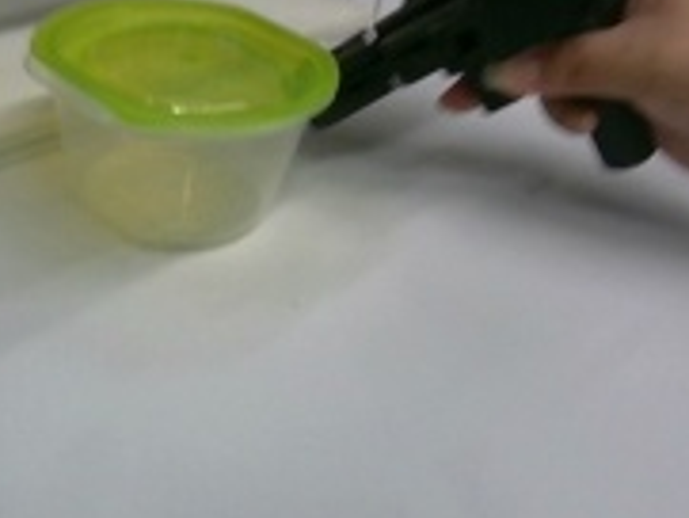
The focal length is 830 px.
Q1. i need the depth for the spot at (66,51)
A1. 0.271 meters or so.

Q2. How far apart are the spot at (112,424) and the spot at (496,66) in real space, point to point?
A2. I get 0.200 meters.

Q3. I want to know how far the spot at (538,245) is from the camera.
A3. Close to 0.352 meters.

Q4. Let me know the depth of the spot at (272,451).
A4. Its depth is about 0.234 meters.

Q5. The spot at (340,184) is how far from the camera?
A5. It's 0.357 meters away.

Q6. Is it the spot at (496,66) or the spot at (112,424) that's closer to the camera?
A6. The spot at (112,424) is nearer.

Q7. Please tell me the depth of the spot at (508,47) as seen from the camera.
A7. 0.317 meters.

